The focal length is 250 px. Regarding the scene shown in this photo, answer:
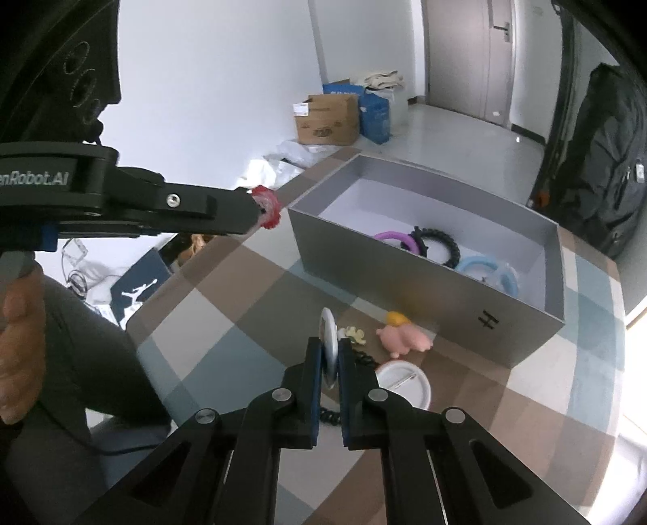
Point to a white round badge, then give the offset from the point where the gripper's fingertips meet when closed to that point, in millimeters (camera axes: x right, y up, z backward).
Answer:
(326, 323), offset (-3, 18, 23)

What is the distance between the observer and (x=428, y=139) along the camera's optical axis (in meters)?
1.318

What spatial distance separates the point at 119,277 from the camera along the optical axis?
0.709 m

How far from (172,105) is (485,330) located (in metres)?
1.042

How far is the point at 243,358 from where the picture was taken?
162 millimetres

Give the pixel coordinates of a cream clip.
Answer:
[356,335]

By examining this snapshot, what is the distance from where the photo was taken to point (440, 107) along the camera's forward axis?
1.851 metres

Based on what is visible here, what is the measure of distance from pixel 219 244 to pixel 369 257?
0.552 ft

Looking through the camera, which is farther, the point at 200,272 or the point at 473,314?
the point at 200,272

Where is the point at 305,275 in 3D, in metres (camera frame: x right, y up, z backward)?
(-0.020, 0.004, -0.203)

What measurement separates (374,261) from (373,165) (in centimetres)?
10.8

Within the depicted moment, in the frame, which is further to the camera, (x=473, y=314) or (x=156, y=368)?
(x=156, y=368)

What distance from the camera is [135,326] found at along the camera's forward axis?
187 millimetres

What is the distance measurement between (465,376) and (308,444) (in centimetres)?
12.1

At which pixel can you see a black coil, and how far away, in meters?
(330, 416), 0.128 meters

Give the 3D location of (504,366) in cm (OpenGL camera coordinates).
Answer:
(12.0, -5.9, -13.4)

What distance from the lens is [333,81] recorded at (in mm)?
1106

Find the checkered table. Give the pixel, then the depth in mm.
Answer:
[225, 306], 191 mm

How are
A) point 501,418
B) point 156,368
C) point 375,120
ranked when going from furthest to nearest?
point 375,120
point 156,368
point 501,418

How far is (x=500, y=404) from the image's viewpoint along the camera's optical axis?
0.119 meters

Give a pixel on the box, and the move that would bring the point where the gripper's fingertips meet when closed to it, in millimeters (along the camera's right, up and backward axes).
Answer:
(404, 283), offset (43, 35, -12)

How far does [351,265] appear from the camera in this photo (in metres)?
0.161
